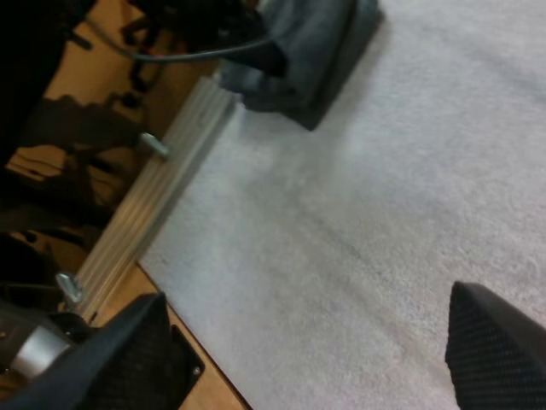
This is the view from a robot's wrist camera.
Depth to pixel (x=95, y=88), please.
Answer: 263.3 centimetres
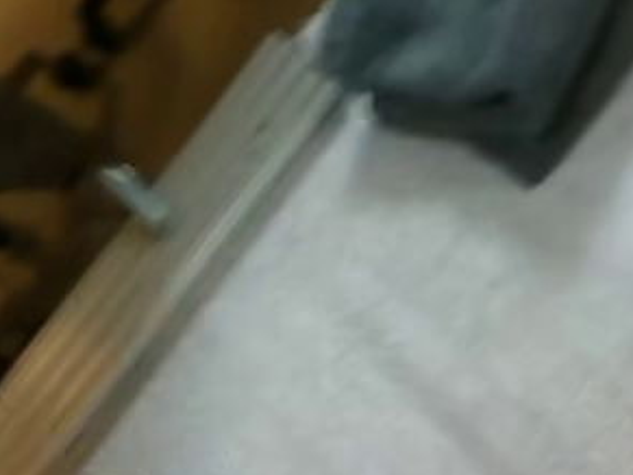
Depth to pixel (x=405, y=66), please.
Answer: 62.0 centimetres
